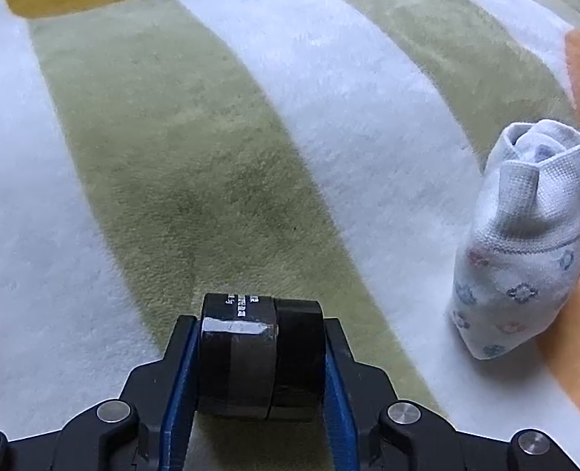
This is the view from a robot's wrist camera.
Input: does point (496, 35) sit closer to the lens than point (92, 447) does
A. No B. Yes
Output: A.
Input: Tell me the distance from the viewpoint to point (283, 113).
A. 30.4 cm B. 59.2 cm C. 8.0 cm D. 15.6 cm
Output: D.
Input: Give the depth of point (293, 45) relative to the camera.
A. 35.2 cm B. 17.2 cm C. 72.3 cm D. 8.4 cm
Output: B.
